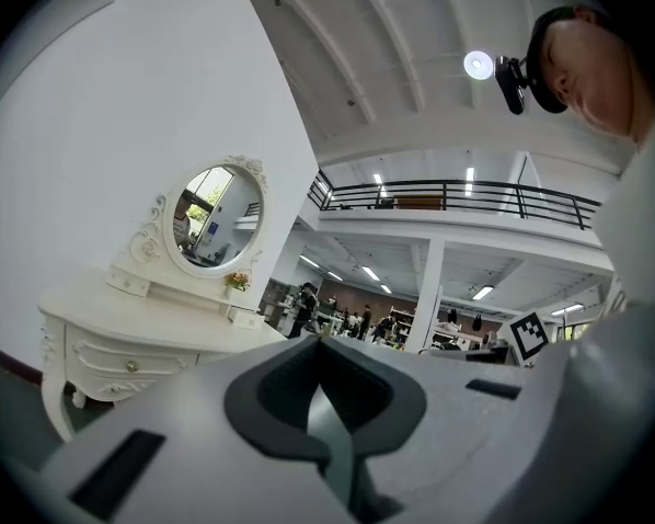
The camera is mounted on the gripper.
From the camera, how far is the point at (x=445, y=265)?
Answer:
318.5 centimetres
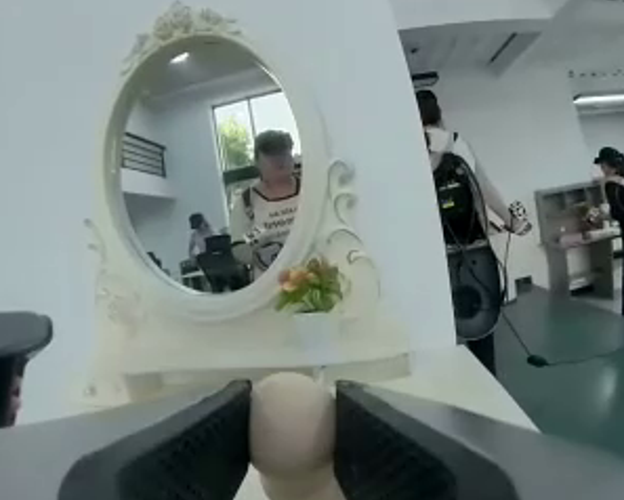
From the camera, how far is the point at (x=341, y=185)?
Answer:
58.7 centimetres
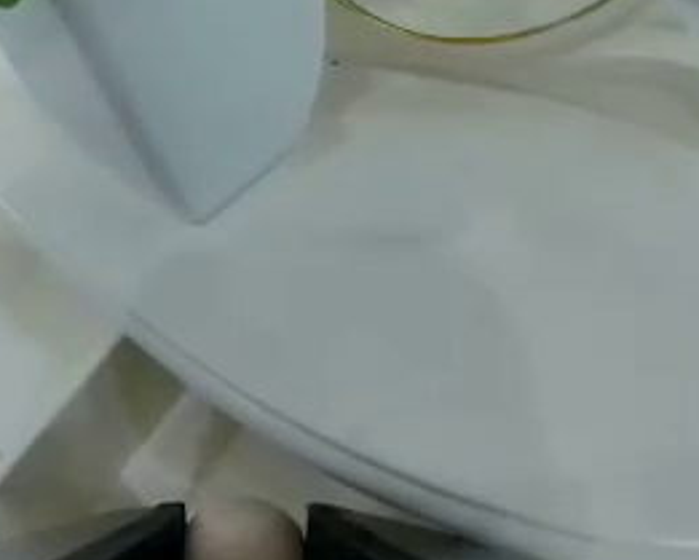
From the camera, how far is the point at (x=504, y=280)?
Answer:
9.4 centimetres
